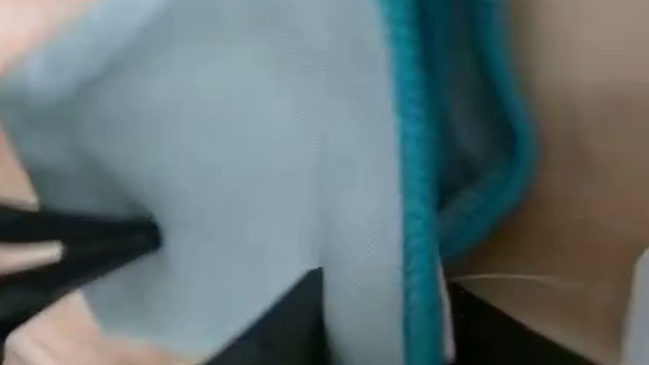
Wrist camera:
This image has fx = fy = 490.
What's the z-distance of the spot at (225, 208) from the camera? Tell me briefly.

The depth is 5.7 inches.

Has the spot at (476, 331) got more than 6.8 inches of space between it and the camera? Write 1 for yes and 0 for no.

0

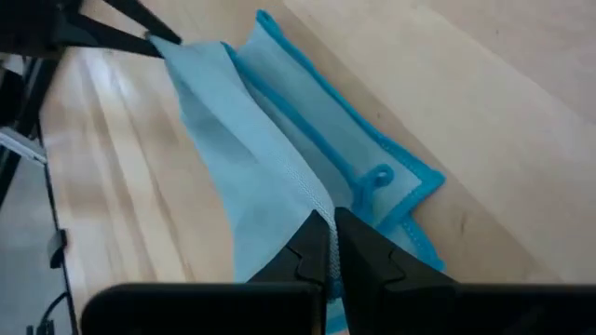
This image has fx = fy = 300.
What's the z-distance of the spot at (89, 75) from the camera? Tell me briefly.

The depth is 14.5 inches.

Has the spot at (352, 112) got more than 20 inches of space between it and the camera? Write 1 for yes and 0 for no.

0

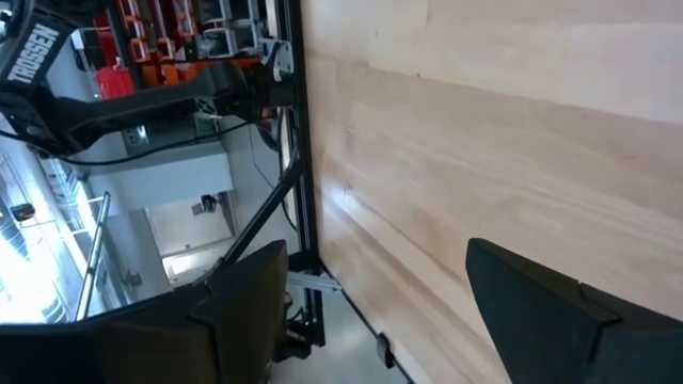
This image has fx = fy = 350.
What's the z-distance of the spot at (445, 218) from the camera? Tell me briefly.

The depth is 14.0 inches.

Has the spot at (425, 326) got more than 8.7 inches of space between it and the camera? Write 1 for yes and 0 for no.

1

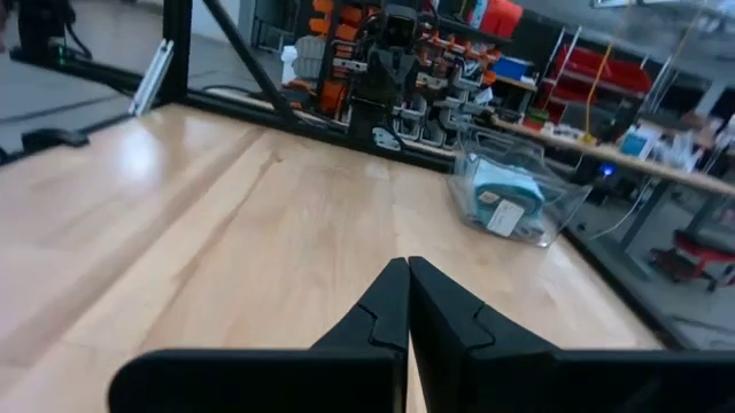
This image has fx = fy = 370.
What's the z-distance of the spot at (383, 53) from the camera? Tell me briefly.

The depth is 21.9 inches.

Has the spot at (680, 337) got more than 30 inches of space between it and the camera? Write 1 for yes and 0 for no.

0

